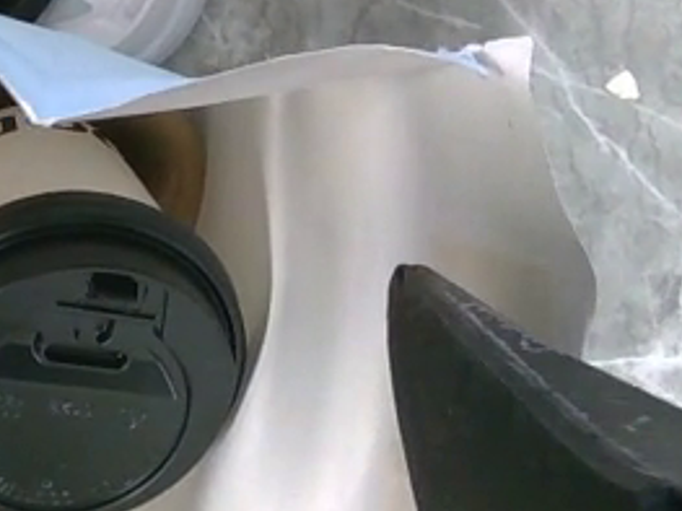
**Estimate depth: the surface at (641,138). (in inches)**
13.2 in.

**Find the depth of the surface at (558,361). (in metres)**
0.111 m.

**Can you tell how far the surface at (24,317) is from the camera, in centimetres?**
21.5 cm.

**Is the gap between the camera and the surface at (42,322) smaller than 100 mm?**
Nope.

